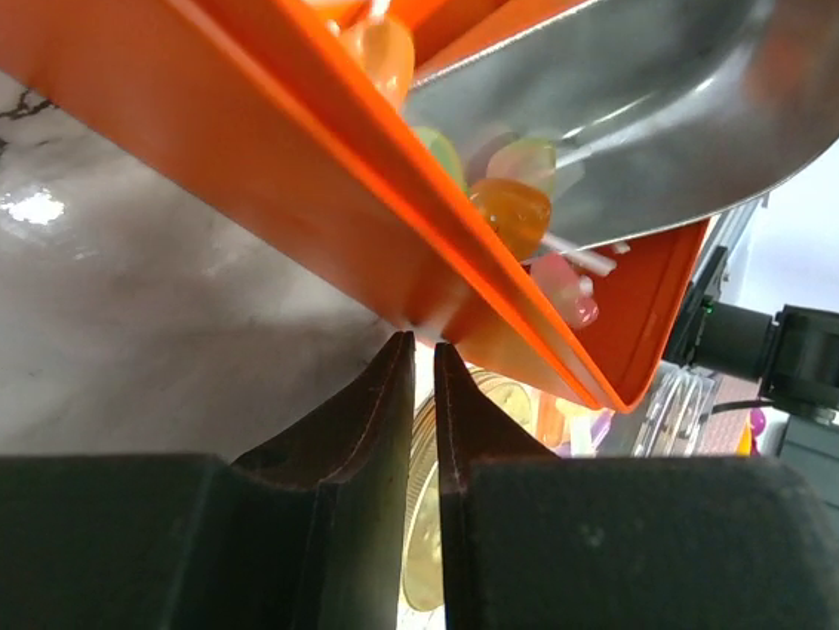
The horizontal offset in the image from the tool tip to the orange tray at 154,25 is 0.8 in to the left.
